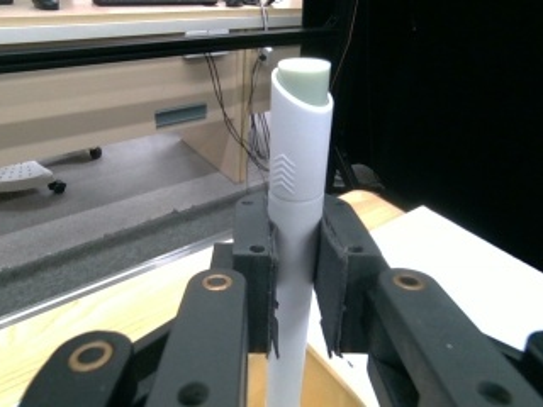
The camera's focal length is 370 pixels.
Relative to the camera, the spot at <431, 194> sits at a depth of 52.3 in.
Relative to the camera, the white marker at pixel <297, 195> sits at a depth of 3.5 in.
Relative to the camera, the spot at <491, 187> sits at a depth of 44.8 in.
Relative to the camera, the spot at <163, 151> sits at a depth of 76.2 in.
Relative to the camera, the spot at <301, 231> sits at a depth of 3.7 in.
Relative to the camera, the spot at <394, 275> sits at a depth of 2.9 in.
